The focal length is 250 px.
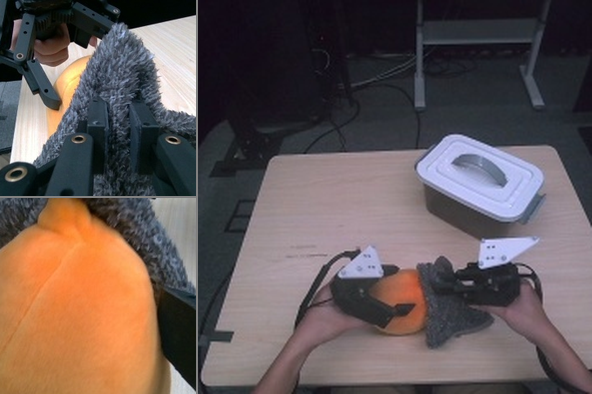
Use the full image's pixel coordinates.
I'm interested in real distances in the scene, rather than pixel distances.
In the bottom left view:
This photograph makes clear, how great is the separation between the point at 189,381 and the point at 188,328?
0.054 feet

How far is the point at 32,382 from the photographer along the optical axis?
0.249 ft

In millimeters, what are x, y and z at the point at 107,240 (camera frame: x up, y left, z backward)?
(22, -3, -104)

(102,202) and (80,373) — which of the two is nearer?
(80,373)

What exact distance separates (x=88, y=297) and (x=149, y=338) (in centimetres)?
2.6

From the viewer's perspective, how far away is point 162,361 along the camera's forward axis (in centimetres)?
9.8

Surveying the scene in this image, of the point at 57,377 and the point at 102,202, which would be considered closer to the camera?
the point at 57,377

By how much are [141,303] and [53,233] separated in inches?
1.70

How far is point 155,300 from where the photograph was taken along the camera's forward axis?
10.9 cm

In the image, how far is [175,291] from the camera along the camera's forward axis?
0.098 m

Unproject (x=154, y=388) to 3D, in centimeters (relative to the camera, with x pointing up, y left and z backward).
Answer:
(-3.1, -1.8, -9.2)

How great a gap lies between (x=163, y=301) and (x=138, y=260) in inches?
0.82

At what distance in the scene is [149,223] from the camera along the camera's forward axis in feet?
0.371

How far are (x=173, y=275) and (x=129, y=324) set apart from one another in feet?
0.166

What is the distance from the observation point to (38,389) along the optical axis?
7.6 cm

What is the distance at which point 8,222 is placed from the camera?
0.132 m

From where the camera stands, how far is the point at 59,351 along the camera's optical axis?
78mm

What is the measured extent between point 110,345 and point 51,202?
0.063 metres

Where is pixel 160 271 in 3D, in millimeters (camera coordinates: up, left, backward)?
(11, -27, -123)

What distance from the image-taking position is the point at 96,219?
0.107m

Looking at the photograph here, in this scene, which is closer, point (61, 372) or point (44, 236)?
point (61, 372)
